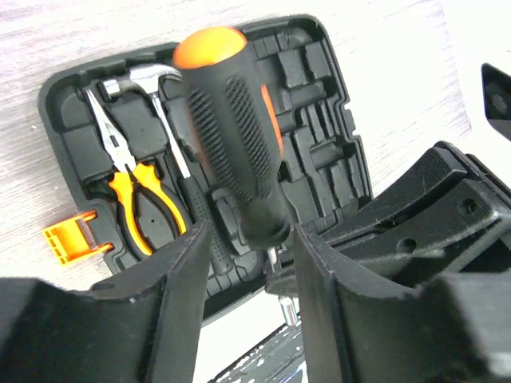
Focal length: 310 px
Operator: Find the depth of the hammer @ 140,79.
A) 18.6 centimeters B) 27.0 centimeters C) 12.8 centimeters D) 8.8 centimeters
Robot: B) 27.0 centimeters
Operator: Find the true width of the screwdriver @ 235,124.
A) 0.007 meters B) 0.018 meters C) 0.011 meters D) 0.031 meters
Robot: D) 0.031 meters
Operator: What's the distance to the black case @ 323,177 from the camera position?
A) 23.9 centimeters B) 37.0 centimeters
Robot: B) 37.0 centimeters
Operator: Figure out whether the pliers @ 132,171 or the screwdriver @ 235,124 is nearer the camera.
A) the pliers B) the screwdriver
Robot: B) the screwdriver
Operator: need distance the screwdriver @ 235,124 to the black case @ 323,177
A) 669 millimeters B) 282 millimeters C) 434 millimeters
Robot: B) 282 millimeters
